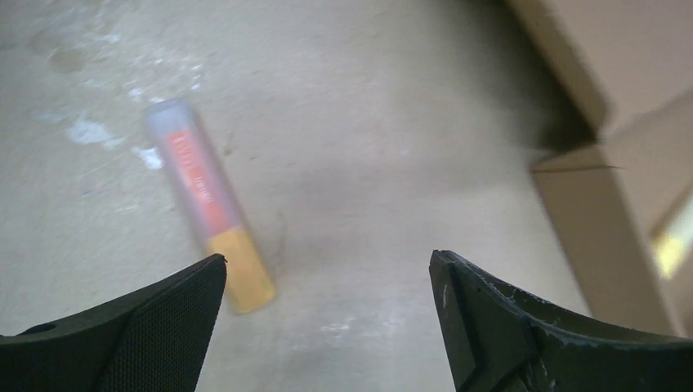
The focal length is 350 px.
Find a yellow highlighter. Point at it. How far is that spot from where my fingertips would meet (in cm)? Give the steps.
Where the fingertips would meet: pixel (332, 256), depth ~ 14.8 cm
Yellow highlighter: pixel (207, 200), depth ~ 18.2 cm
Forward = object depth - fingertip depth = 18.2 - 14.8 = 3.4 cm
Right of the fingertips ~ -6.7 cm
Down from the fingertips ~ -2.4 cm
Total distance = sqrt(forward**2 + right**2 + down**2) = sqrt(3.4**2 + (-6.7)**2 + (-2.4)**2) = 7.9 cm
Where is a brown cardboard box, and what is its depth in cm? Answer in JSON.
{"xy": [614, 44], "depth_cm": 20.5}
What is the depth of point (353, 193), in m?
0.21
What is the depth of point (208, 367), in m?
0.19
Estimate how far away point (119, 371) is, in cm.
7.7
